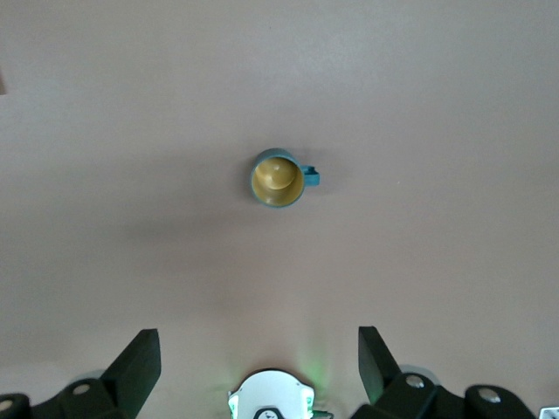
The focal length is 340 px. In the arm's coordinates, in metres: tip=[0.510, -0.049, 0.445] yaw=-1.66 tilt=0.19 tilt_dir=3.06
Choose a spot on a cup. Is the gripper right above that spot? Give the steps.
Cup: at (280, 179)
Spot straight below the gripper: (271, 169)
Offset right in the image ≈ 0.015 m
Offset up in the image ≈ -0.019 m
Image right, in the arm's axes = (cos(yaw), sin(yaw)) = (cos(-1.66), sin(-1.66)) = (-0.089, -0.996)
Image up, in the arm's axes = (-sin(yaw), cos(yaw)) = (0.996, -0.089)
Move = offset right · image right + offset up · image up = 0.015 · (-0.089, -0.996) + (-0.019) · (0.996, -0.089) = (-0.020, -0.013) m
Goal = tip + move = (0.510, -0.049) + (-0.020, -0.013) = (0.490, -0.062) m
Distance to move = √((-0.020)² + (-0.013)²) = 0.024 m
Lined up (within 0.02 m)? 0.024 ≥ 0.02, so no
